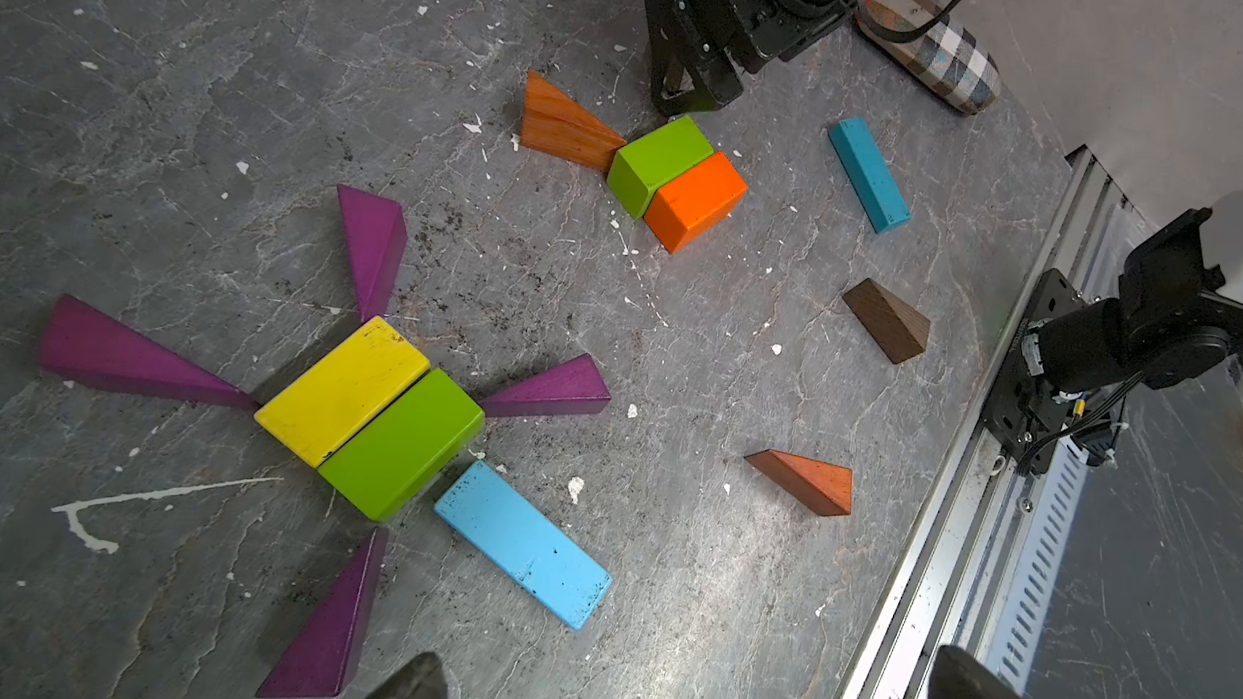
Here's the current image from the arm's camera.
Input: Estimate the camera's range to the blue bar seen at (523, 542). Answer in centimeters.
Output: The blue bar seen at (523, 542) sits about 22.9 cm away.
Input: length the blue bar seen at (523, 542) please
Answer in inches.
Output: That's around 3.4 in.
